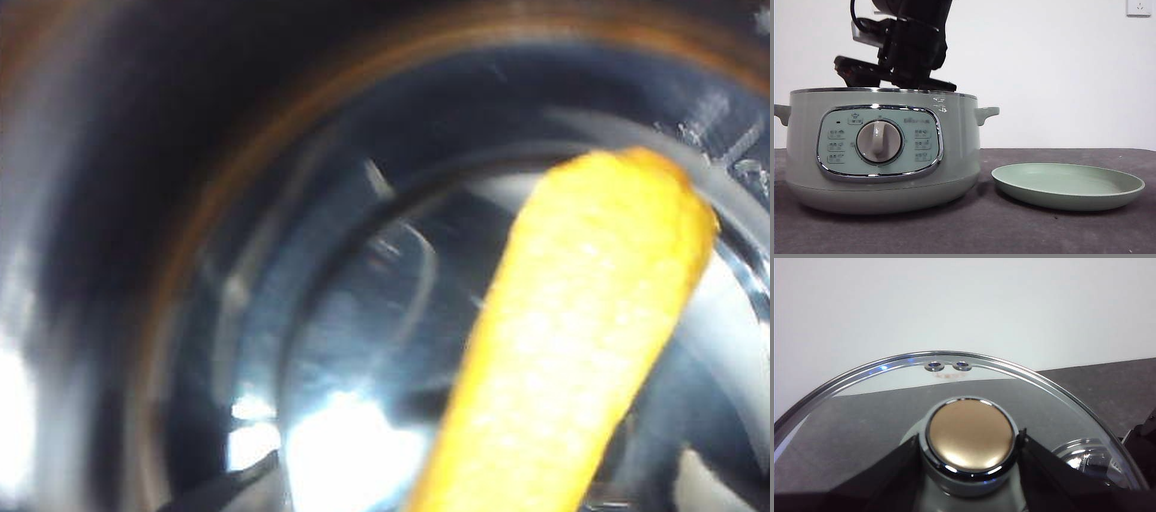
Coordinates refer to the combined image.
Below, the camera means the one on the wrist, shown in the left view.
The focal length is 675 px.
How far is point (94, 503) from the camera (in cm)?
14.0
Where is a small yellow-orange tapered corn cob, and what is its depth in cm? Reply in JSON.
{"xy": [554, 412], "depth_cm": 12.1}
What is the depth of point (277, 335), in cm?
16.8
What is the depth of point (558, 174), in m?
0.126
